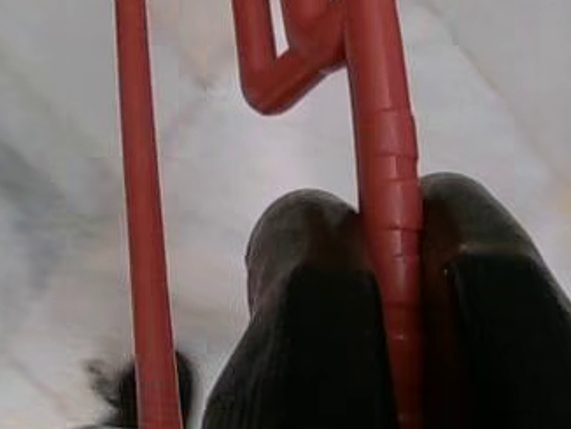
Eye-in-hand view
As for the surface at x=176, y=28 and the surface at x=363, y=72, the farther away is the surface at x=176, y=28.
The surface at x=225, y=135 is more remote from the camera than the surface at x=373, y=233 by 58 cm.
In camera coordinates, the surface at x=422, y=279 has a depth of 8 cm.
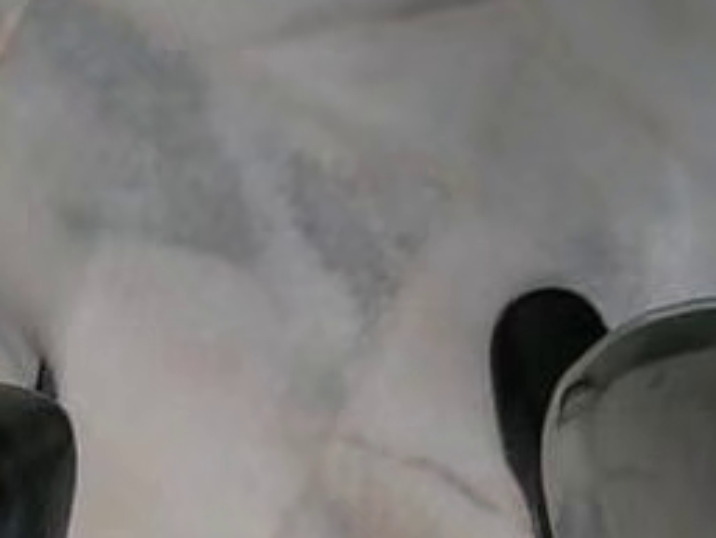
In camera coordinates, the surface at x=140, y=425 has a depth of 63 cm.
